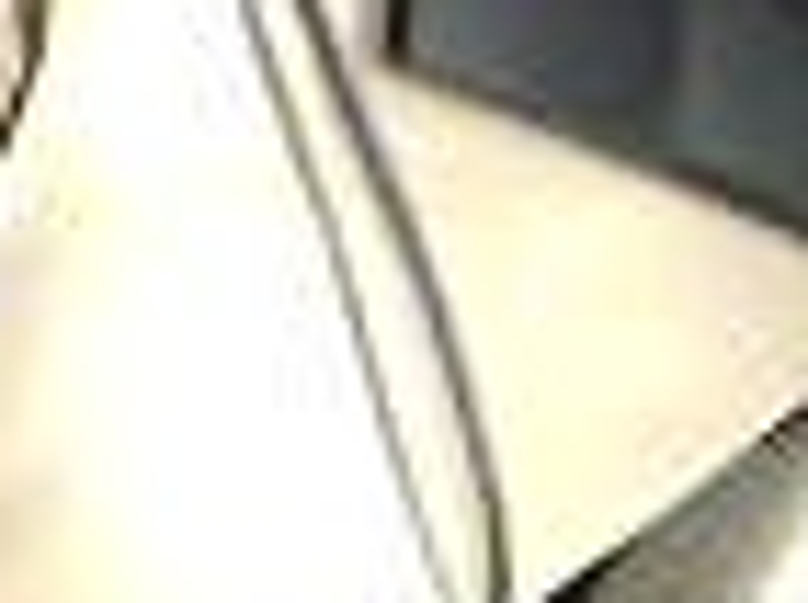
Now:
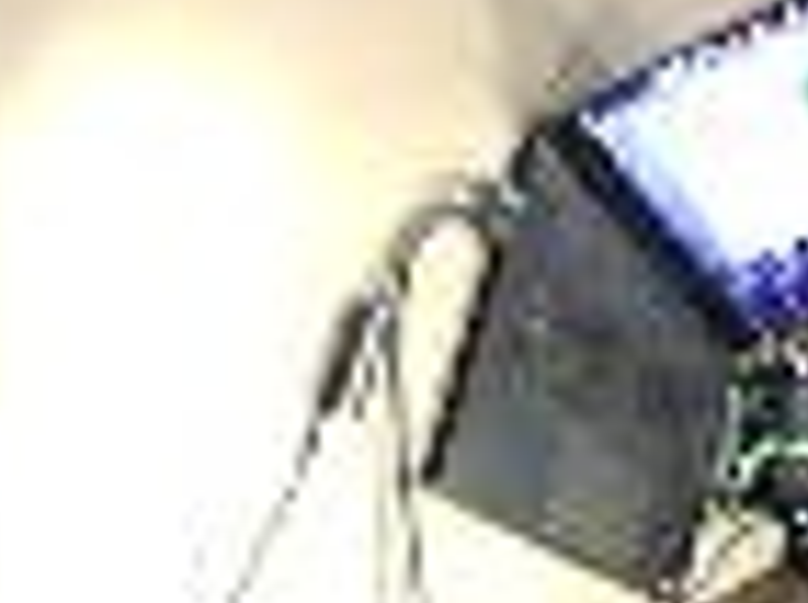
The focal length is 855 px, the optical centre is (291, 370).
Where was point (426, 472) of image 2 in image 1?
[383, 45]
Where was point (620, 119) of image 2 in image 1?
out of view
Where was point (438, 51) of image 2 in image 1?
out of view
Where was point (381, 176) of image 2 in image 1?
out of view
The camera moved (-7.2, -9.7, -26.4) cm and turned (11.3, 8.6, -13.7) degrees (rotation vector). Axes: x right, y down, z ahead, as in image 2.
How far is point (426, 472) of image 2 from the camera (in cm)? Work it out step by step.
Same point in image 1: (383, 45)
Lens distortion: too large to triangulate
Depth ≈ 48.8 cm
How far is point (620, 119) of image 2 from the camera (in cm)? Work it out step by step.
Same point in image 1: out of view, so can't triangulate
Depth ≈ 52.0 cm
